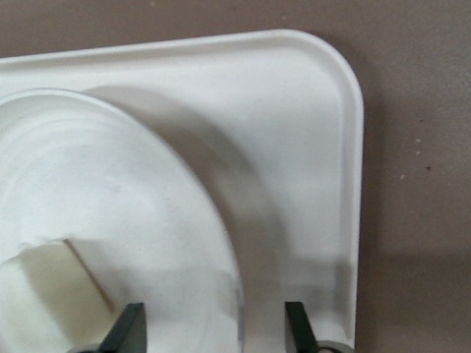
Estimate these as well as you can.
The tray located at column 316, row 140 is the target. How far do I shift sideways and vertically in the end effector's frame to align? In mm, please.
right: 43, up: 77
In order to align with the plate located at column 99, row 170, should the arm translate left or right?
left
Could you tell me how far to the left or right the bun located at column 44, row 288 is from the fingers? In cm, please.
left: 9.0
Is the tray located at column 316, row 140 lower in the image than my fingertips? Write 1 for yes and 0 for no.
0
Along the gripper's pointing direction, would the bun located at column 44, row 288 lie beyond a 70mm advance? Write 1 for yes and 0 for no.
0
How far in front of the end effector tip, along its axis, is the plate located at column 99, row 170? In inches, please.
1.8
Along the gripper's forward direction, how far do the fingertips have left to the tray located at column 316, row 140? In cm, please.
0.5
